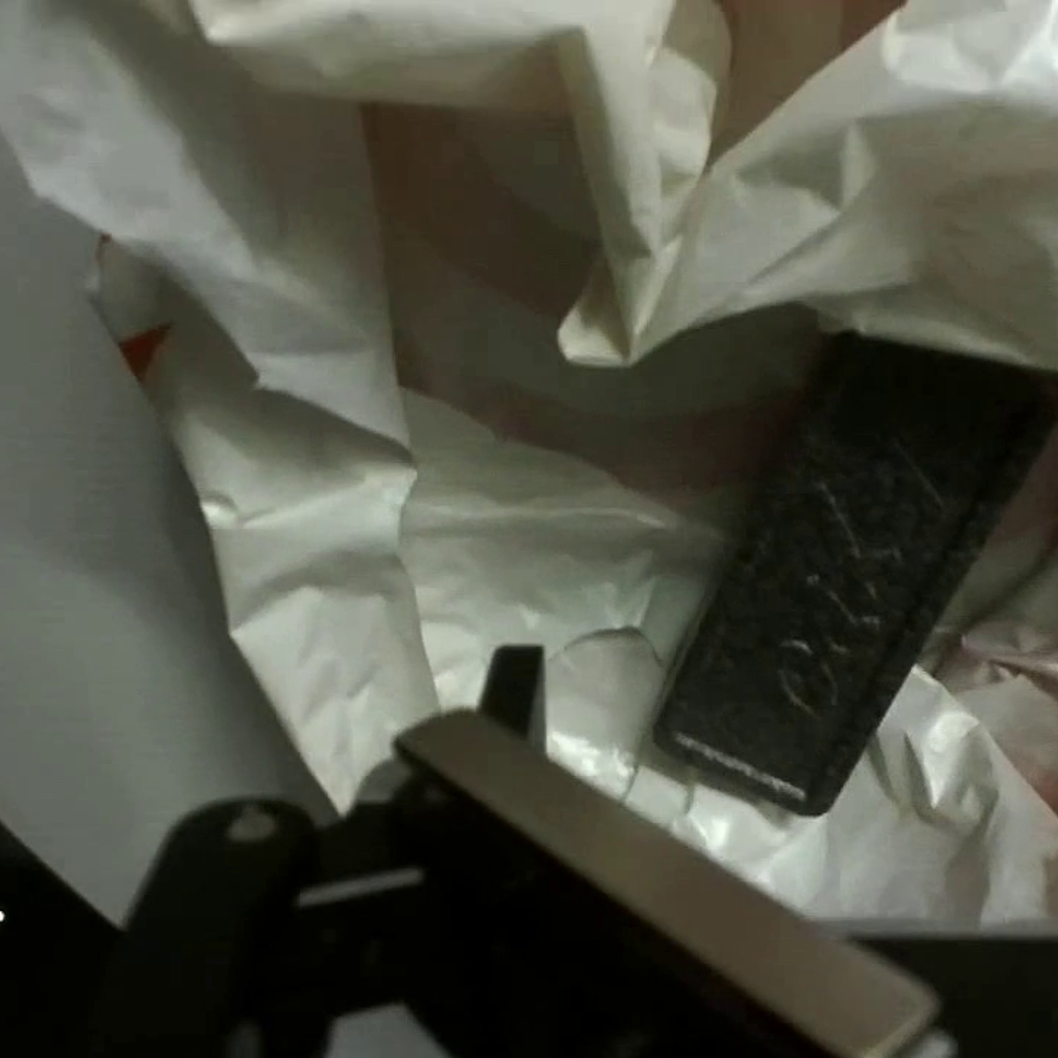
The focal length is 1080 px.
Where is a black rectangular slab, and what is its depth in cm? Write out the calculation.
Pixel: (850, 573)
Endpoints: (748, 511), (946, 610)
Apparent span = √((946 - 748)² + (610 - 511)²) = 221 px
Actual span ≈ 5.0 cm
Distance from the camera = focal length · actual span / apparent span = 1080 · 5.0 / 221 = 24.4 cm
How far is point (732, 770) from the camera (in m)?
0.278
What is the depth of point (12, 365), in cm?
31.6
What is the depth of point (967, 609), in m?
0.285
